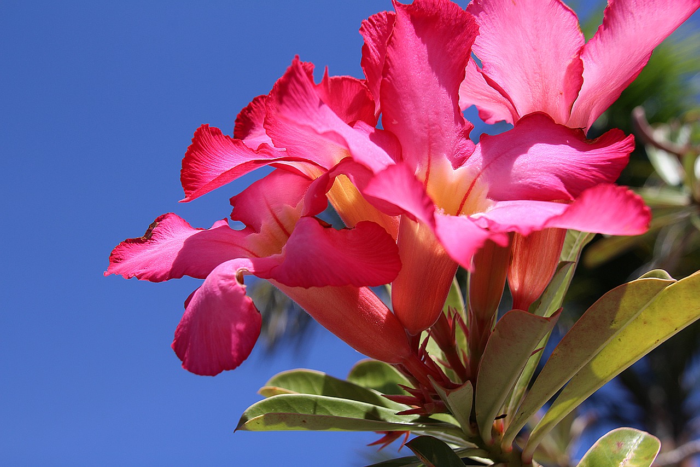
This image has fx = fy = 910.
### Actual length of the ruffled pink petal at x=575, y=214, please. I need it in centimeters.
3.2 cm

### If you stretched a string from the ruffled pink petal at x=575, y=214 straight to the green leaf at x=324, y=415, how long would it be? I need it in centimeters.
8.7 cm

